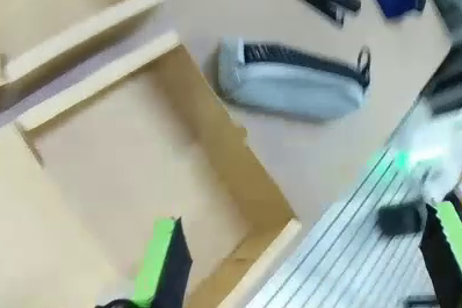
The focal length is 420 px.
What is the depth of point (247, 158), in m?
0.441
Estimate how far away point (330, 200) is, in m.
0.602
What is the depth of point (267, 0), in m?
0.623
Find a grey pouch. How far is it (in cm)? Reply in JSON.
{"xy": [289, 77], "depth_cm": 50.5}
